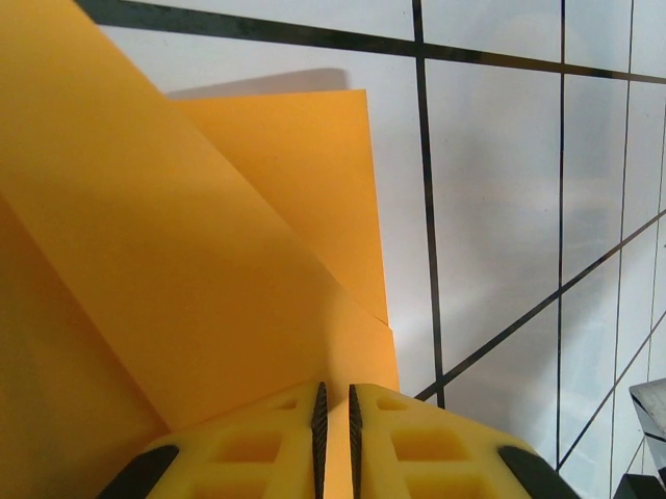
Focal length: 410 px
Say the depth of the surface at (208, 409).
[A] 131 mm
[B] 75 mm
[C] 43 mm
[B]
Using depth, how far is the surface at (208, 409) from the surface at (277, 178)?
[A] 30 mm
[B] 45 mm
[B]
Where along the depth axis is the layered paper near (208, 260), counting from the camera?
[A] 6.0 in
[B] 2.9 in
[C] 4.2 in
[B]
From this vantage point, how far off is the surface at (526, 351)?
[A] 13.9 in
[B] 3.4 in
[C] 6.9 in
[C]
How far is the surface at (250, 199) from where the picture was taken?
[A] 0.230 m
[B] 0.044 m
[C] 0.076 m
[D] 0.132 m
[C]
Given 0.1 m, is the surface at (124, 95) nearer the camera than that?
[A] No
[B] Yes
[B]
